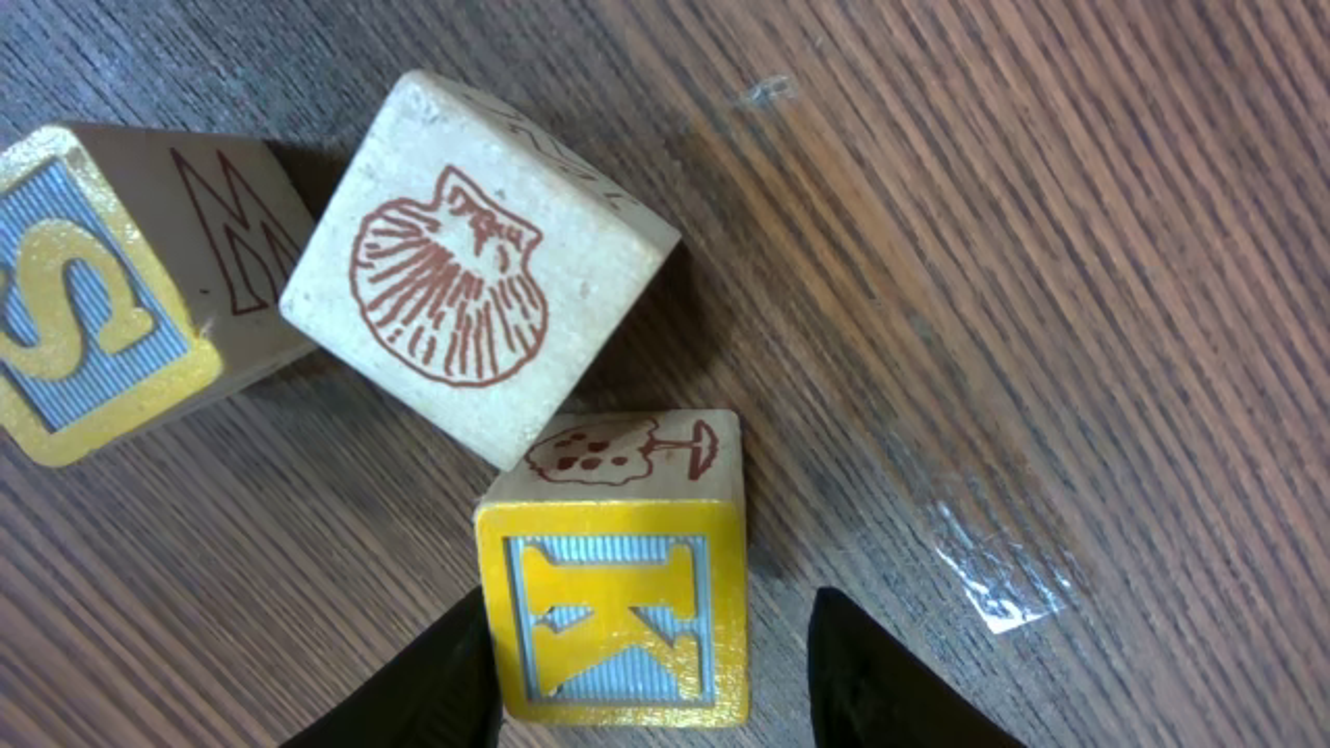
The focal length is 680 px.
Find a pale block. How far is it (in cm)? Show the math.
Position in the image: (487, 252)
Opposite edges: (345, 176), (596, 353)
Span in the image = sqrt((596 - 345)**2 + (353 - 176)**2) = 307 px
Actual span ~ 3.0 cm
Distance = focal length * actual span / span in the image = 680 * 3.0 / 307 = 6.6 cm
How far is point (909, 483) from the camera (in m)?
0.100
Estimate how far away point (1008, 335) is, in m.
0.093
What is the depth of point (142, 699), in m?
0.125
